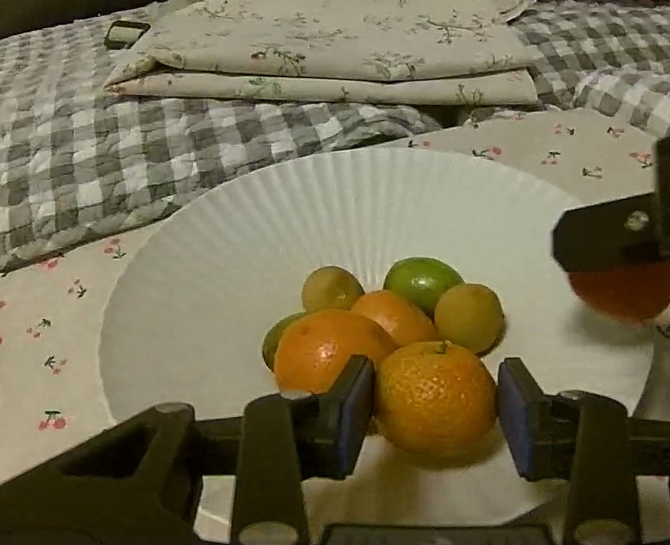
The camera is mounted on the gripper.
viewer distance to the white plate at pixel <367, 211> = 0.281 metres.
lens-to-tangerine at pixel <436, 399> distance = 0.142 metres.
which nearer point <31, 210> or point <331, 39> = Point <31, 210>.
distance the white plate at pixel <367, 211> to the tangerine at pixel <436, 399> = 0.153 metres.
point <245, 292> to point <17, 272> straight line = 0.156 metres.
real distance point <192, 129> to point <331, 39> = 0.147 metres.
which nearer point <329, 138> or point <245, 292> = Point <245, 292>.
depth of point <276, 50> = 0.360 metres.
